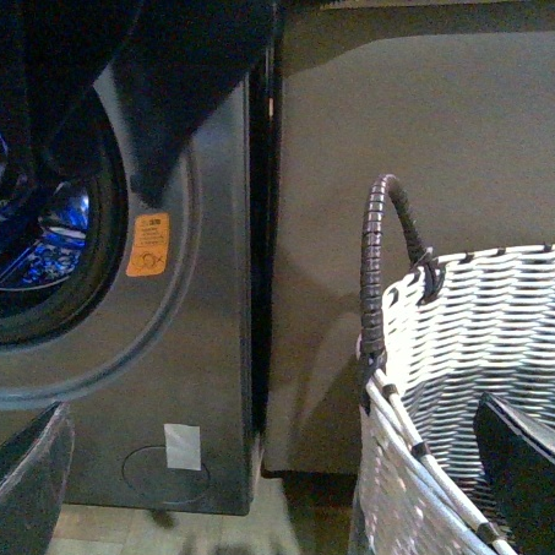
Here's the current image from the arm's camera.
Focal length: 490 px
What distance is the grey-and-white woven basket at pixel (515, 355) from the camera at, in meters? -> 0.456 meters
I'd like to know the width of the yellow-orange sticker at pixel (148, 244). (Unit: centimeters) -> 3.4 centimeters
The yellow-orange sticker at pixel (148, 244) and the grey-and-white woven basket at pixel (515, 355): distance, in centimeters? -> 36.0 centimeters
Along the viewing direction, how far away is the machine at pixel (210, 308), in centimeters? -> 48.0 centimeters
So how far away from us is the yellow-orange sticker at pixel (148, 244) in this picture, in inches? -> 17.9 inches
